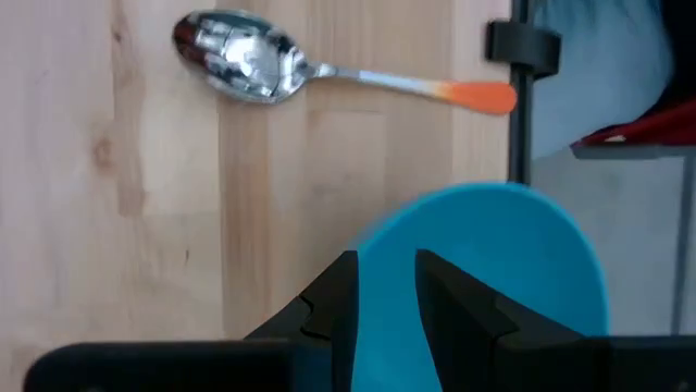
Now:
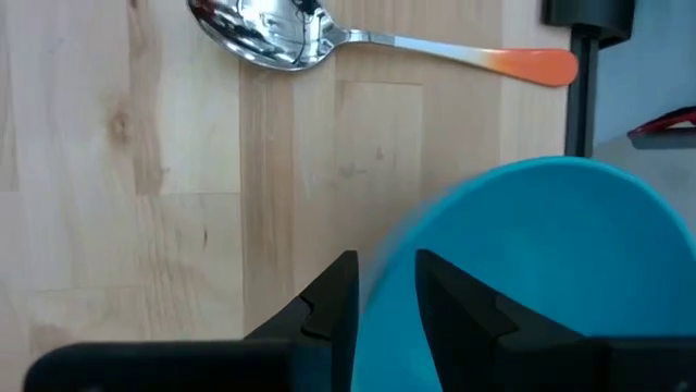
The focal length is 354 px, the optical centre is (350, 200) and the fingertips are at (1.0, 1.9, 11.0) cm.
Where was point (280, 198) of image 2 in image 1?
[256, 217]
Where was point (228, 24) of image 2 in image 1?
[219, 67]
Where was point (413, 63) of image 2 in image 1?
[375, 95]
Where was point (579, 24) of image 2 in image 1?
[515, 62]
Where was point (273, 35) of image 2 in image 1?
[254, 71]
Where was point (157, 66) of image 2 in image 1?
[140, 97]
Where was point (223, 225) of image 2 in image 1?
[204, 243]
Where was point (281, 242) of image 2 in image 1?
[258, 257]
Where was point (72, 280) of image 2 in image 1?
[54, 300]
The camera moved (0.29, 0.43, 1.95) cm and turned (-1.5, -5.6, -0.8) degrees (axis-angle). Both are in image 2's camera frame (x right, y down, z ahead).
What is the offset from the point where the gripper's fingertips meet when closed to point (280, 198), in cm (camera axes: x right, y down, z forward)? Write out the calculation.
Match in image 1: (256, 217)
Lens distortion: small
Corrected for the turn = (256, 217) rotated by (1.5, 5.6, 0.8) degrees = (292, 206)
Shift in x = 292 - 280 = 12 px
Pixels from centre = 292 - 350 = -58 px
Depth = (focal length * move right - pixels from centre * move ahead) / shift = (354 * 0.29 - (-58) * 1.95) / 12 = (102.66 - (-113.1)) / 12 = 215.76 / 12 = 18.0 cm
Right of the camera = (x - centre x) * depth / focal length = (280 - 350) * 18.0 / 354 = -3.6 cm
Down from the camera = (y - centre y) * depth / focal length = (198 - 200) * 18.0 / 354 = -0.1 cm
From the fingertips = (right, down, depth) - fingertips = (-3.6, -0.1, 18.0) - (1.0, 1.9, 11.0) = (-4.6, -2.0, 7.0) cm
Between the fingers? no
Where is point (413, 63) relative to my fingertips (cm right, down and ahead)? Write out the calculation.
Match in image 1: (375, 95)
Lens distortion: small
Corrected for the turn = (375, 95) rotated by (1.5, 5.6, 0.8) degrees = (412, 84)
Shift in y = 84 - 63 = 21 px
Pixels from centre = 84 - 200 = -116 px
Depth = (focal length * move down - pixels from centre * move ahead) / shift = (354 * 0.43 - (-116) * 1.95) / 21 = (152.22 - (-226.2)) / 21 = 378.42 / 21 = 18.0 cm
Right of the camera = (x - centre x) * depth / focal length = (413 - 350) * 18.0 / 354 = 3.2 cm
Down from the camera = (y - centre y) * depth / focal length = (63 - 200) * 18.0 / 354 = -7.0 cm
From the fingertips = (right, down, depth) - fingertips = (3.2, -7.0, 18.0) - (1.0, 1.9, 11.0) = (2.2, -8.9, 7.0) cm
Between the fingers? no
